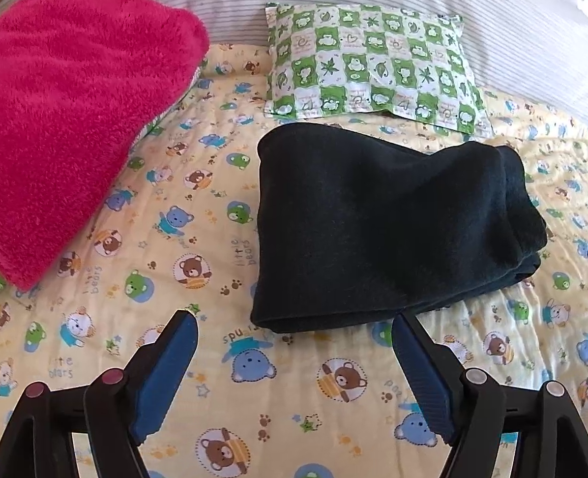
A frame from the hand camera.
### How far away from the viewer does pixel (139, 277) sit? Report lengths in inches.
The camera is 8.6 in from pixel (139, 277).

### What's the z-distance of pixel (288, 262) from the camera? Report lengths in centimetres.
Close to 17.5 cm.

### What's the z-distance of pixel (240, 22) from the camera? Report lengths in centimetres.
43.3 cm or so.

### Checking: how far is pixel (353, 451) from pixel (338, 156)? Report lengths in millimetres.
Just about 193 mm.

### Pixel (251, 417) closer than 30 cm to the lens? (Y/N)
Y

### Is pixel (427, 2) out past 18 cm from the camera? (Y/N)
Y

